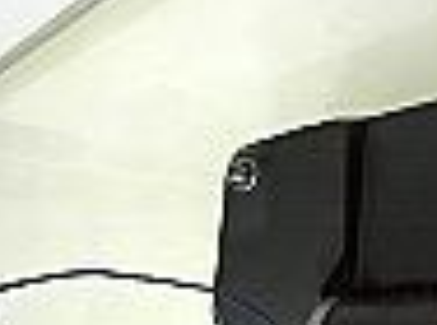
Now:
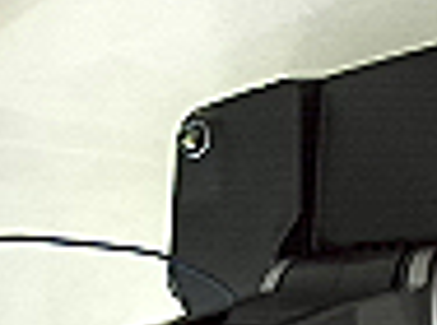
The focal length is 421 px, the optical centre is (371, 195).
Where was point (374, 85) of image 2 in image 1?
[419, 127]
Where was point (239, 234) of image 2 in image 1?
[284, 269]
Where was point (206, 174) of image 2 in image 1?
[252, 208]
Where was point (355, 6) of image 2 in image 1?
[398, 46]
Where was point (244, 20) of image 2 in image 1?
[290, 58]
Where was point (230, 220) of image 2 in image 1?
[275, 254]
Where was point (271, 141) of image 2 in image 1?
[318, 179]
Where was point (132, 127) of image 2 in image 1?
[179, 156]
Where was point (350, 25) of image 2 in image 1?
[393, 64]
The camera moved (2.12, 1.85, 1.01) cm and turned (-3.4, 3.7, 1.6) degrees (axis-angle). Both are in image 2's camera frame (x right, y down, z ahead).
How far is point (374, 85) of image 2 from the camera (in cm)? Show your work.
Match in image 1: (419, 127)
Lens distortion: small
Without the rotation = (419, 127) rotated by (3.4, -3.7, -1.6) degrees = (390, 101)
Disparity in x = 390 − 374 = 16 px
Pixels from centre = 390 − 371 = 19 px
Depth = (focal length × move right − pixels from centre × move ahead) / disparity = (421 × 2.12 − 19 × 1.01) / 16 = (892.52 − 19.19) / 16 = 873.33 / 16 = 54.6 cm
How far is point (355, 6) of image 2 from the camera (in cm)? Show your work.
Match in image 1: (398, 46)
Lens distortion: small
Without the rotation = (398, 46) rotated by (3.4, -3.7, -1.6) degrees = (366, 17)
Disparity in x = 366 − 355 = 11 px
Pixels from centre = 366 − 371 = -5 px
Depth = (focal length × move right − pixels from centre × move ahead) / disparity = (421 × 2.12 − (-5) × 1.01) / 11 = (892.52 − (-5.05)) / 11 = 897.57 / 11 = 81.6 cm
